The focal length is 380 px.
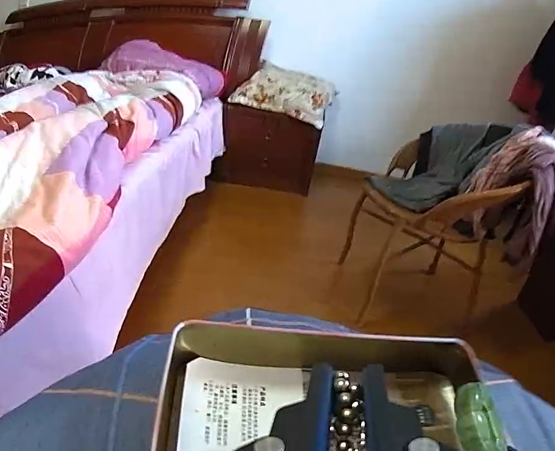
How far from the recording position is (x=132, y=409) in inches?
8.00

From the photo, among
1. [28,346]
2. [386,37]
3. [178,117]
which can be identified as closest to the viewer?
[28,346]

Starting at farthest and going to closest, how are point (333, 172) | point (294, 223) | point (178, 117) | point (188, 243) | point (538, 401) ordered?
point (333, 172), point (294, 223), point (188, 243), point (178, 117), point (538, 401)

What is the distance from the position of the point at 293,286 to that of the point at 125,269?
67.5cm

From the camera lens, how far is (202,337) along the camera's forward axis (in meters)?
0.224

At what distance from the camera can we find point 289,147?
194.7 cm

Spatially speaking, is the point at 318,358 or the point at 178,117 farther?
the point at 178,117

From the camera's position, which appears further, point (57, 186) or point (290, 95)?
point (290, 95)

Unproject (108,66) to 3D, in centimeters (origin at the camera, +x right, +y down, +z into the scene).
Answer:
(-89.5, -83.6, 166.5)

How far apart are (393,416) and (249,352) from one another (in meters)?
0.168

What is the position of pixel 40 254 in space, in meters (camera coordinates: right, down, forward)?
(-0.354, 0.027, 0.472)

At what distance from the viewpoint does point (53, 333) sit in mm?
530

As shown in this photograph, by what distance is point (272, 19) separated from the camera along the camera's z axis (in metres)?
1.975

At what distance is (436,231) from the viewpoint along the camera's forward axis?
1.012 meters

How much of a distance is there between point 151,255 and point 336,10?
1.747 m

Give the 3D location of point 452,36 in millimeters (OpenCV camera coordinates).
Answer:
(1013, -1230, 1932)

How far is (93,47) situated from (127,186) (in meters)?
1.595

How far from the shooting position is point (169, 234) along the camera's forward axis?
5.056 ft

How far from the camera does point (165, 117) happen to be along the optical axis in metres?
1.197

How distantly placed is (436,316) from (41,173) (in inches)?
52.77

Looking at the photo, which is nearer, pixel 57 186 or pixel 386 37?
pixel 57 186

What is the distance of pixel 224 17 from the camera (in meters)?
1.864

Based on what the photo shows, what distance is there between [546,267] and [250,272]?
4.041 ft
